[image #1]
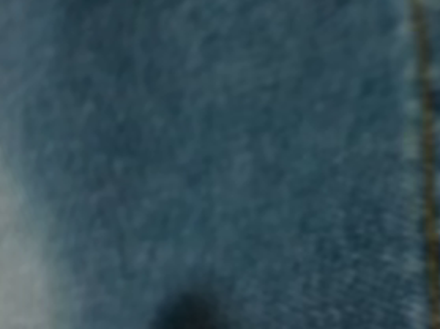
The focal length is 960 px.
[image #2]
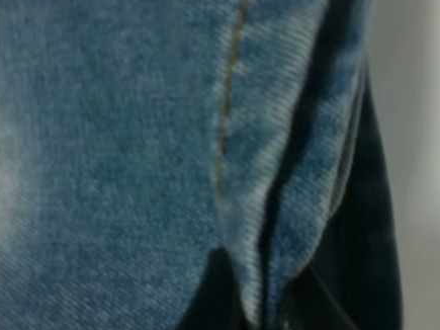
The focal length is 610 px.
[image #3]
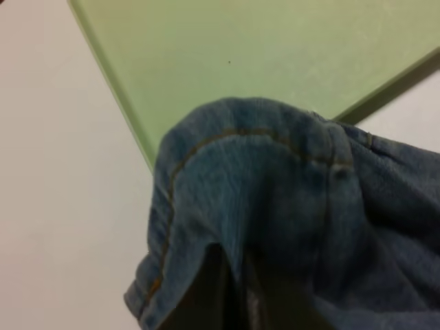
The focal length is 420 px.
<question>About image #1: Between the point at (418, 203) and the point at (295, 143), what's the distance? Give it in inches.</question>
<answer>Roughly 0.8 inches</answer>
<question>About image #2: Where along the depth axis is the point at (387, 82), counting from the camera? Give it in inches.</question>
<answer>Roughly 7.1 inches</answer>
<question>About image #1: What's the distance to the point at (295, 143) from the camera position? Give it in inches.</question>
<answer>Roughly 4.9 inches</answer>
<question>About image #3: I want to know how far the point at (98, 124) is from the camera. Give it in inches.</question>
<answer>Roughly 11.8 inches</answer>
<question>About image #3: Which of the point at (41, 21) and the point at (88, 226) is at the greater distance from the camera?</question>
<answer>The point at (41, 21)</answer>
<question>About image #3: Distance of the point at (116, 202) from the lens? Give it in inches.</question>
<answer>Roughly 11.1 inches</answer>
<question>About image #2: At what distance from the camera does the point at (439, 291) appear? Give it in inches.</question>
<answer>Roughly 8.1 inches</answer>
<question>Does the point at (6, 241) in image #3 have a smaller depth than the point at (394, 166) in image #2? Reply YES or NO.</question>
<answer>NO</answer>
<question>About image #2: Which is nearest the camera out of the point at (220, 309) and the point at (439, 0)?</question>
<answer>The point at (220, 309)</answer>
